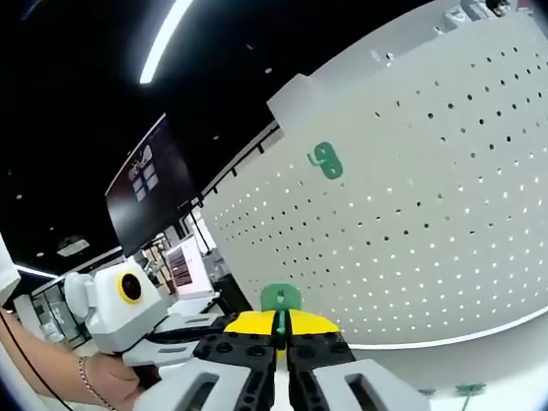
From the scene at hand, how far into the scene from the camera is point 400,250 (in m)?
0.209

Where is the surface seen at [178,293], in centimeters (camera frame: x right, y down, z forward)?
(-45.0, 40.8, 84.4)

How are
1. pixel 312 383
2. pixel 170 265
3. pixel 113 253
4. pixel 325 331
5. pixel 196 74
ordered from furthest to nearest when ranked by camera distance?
pixel 113 253 > pixel 196 74 > pixel 170 265 > pixel 325 331 > pixel 312 383

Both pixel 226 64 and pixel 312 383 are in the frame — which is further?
pixel 226 64

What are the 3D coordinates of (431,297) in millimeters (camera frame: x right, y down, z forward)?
(201, 116, 191)

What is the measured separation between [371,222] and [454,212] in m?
0.102

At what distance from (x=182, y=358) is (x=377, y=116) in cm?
26.6

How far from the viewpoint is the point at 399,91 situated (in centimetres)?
15.8

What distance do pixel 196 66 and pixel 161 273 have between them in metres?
4.188

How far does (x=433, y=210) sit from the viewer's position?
0.567 feet

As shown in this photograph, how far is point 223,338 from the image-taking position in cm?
6.8

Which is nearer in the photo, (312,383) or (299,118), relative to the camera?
(312,383)

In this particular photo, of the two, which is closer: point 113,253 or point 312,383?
point 312,383

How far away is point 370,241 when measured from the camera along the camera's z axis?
0.233m

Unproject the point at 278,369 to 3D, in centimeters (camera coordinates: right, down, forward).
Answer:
(0.7, 33.7, 33.3)

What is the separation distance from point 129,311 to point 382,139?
28.1 centimetres

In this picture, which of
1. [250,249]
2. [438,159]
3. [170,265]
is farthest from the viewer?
[170,265]

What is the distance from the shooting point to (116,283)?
0.119 metres

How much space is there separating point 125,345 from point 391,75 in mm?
335

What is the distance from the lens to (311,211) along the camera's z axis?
276mm

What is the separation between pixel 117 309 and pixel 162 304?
0.055m

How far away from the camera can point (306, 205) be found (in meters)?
0.279

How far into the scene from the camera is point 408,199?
0.620ft
